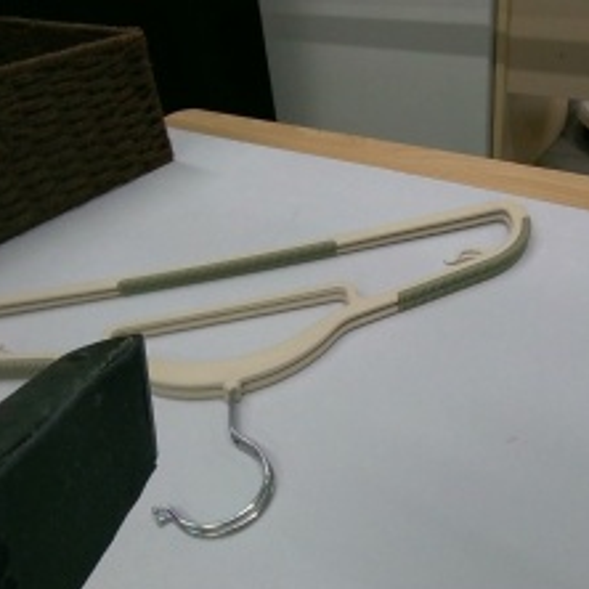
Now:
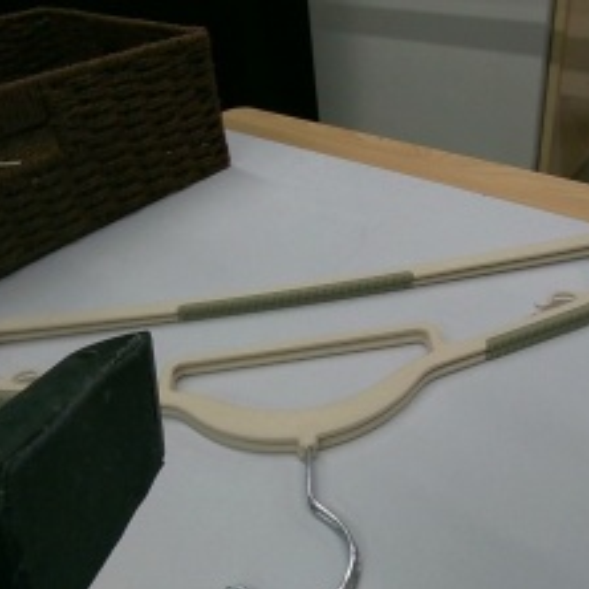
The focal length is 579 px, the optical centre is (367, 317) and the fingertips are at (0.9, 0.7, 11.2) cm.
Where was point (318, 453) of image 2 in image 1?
[242, 396]
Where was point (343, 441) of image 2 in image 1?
[265, 385]
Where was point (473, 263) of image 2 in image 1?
[391, 230]
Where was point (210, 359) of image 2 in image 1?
[147, 324]
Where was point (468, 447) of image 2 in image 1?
[377, 382]
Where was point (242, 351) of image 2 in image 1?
[175, 315]
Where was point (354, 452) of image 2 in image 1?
[274, 393]
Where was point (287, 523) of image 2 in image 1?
[211, 455]
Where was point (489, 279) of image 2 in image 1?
[407, 244]
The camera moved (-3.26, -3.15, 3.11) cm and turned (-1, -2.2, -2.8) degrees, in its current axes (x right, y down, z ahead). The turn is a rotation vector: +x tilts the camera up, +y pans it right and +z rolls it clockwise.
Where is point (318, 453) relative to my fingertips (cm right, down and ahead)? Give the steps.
Same point in image 1: (242, 396)
Lens distortion: small
Corrected for the turn = (242, 396) rotated by (1, 2.2, 2.8) degrees = (262, 380)
Parallax in y = 380 - 453 = -73 px
Pixels from centre = 380 - 317 = 63 px
Depth = (focal length * move down - pixels from centre * move ahead) / parallax = (579 * (-3.15) - 63 * 3.11) / (-73) = (-1823.85 - 195.93) / (-73) = -2019.78 / (-73) = 27.7 cm
Right of the camera = (x - centre x) * depth / focal length = (318 - 367) * 27.7 / 579 = -2.3 cm
Down from the camera = (y - centre y) * depth / focal length = (453 - 317) * 27.7 / 579 = 6.5 cm
Offset = (right, down, depth) - fingertips = (-2.3, 6.5, 27.7) - (0.9, 0.7, 11.2) = (-3.2, 5.8, 16.5) cm
Is that point where the fingertips would close? no
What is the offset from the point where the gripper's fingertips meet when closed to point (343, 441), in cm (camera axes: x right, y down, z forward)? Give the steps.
Same point in image 1: (265, 385)
Lens distortion: small
Corrected for the turn = (265, 385) rotated by (1, 2.2, 2.8) degrees = (285, 370)
Parallax in y = 370 - 441 = -71 px
Pixels from centre = 370 - 317 = 53 px
Depth = (focal length * move down - pixels from centre * move ahead) / parallax = (579 * (-3.15) - 53 * 3.11) / (-71) = (-1823.85 - 164.83) / (-71) = -1988.68 / (-71) = 28.0 cm
Right of the camera = (x - centre x) * depth / focal length = (343 - 367) * 28.0 / 579 = -1.2 cm
Down from the camera = (y - centre y) * depth / focal length = (441 - 317) * 28.0 / 579 = 6.0 cm
Offset = (right, down, depth) - fingertips = (-1.2, 6.0, 28.0) - (0.9, 0.7, 11.2) = (-2.1, 5.3, 16.8) cm
Is that point where the fingertips would close? no
